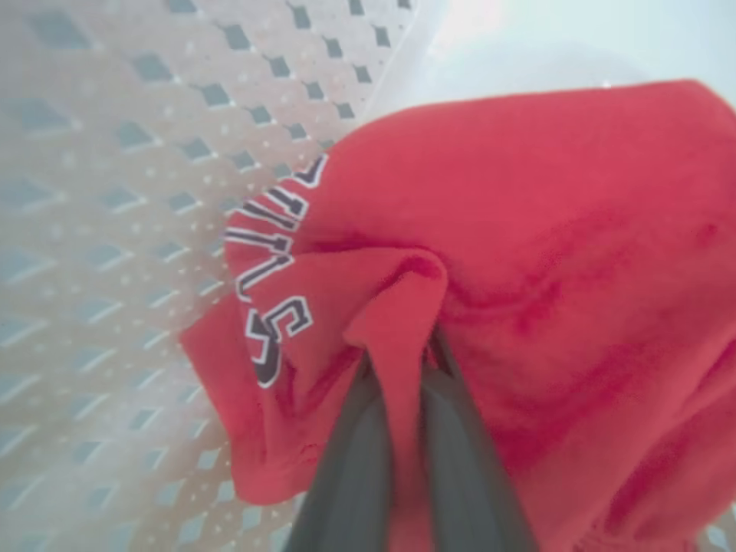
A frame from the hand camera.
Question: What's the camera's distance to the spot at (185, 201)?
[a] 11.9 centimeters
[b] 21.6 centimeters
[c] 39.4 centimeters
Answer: a

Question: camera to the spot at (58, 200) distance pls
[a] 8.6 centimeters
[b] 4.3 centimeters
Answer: a

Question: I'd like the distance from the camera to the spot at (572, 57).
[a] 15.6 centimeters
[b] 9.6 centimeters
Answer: a

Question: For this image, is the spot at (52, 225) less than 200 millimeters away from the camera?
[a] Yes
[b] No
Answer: a

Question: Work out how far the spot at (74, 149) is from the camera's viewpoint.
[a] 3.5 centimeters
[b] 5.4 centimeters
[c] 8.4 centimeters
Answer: c

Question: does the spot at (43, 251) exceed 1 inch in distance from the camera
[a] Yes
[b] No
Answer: a

